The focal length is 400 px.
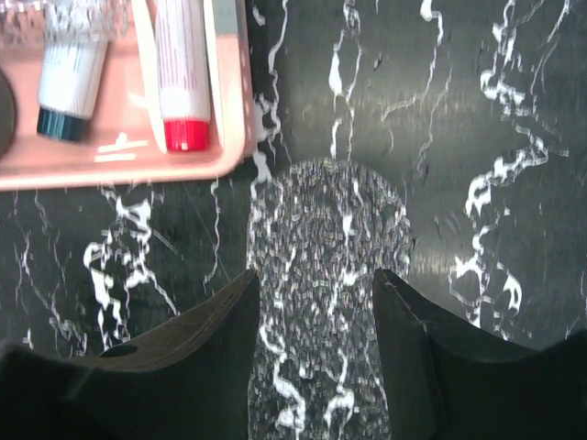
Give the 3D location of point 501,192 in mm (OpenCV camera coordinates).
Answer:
(141, -19, 260)

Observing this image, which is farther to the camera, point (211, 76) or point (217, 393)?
point (211, 76)

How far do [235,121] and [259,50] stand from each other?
0.10m

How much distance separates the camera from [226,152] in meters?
0.20

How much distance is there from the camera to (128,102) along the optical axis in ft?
0.94

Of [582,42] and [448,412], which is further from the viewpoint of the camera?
[582,42]

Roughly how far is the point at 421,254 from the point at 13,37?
1.068ft

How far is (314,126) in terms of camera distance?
273 millimetres

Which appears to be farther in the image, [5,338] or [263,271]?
[5,338]

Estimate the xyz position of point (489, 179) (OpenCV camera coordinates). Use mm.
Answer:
(133, -28, 260)

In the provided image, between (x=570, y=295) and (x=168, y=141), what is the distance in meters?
0.29

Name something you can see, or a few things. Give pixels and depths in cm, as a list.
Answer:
- red-capped tube (182, 74): 25.1 cm
- blue-capped tube (71, 74): 26.7 cm

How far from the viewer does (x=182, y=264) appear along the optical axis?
12.09 inches

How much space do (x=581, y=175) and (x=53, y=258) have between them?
0.39 m

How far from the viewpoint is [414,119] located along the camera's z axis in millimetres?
261

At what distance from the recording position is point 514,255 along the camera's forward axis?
0.27 meters

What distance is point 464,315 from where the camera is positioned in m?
0.28

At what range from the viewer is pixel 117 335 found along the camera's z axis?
1.076ft
